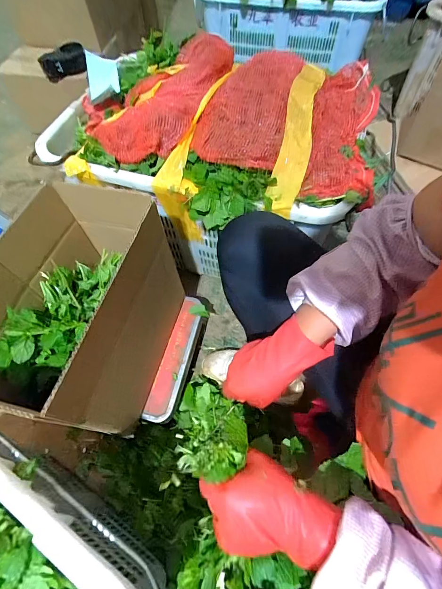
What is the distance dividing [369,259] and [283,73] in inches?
21.77

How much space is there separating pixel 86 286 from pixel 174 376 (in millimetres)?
261

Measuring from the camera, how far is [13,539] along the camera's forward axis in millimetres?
348

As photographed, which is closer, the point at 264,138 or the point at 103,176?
the point at 264,138

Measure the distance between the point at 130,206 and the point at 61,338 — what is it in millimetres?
234

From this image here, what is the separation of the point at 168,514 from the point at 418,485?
0.500 meters

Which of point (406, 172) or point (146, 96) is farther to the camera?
point (406, 172)

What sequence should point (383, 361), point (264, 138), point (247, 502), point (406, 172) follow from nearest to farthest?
point (383, 361), point (247, 502), point (264, 138), point (406, 172)

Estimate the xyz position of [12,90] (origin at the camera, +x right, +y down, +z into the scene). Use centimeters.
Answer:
(-69.6, -68.2, 101.9)

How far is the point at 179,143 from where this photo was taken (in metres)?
0.559

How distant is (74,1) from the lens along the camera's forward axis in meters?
0.888

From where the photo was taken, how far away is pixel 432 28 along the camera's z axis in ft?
3.207

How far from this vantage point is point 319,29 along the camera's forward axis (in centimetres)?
103.9

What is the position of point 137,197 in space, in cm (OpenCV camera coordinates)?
(-13.3, -15.4, 48.4)

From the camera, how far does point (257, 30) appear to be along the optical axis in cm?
106.8

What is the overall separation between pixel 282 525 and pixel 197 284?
628mm

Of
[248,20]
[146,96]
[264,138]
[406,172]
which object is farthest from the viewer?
[248,20]

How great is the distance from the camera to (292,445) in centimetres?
37.8

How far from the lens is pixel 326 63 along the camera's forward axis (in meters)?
1.150

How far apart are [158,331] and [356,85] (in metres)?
0.711

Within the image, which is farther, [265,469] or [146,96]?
[146,96]

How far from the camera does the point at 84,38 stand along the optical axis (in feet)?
3.388

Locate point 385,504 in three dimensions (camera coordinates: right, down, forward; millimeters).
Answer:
(172, 220, 318)
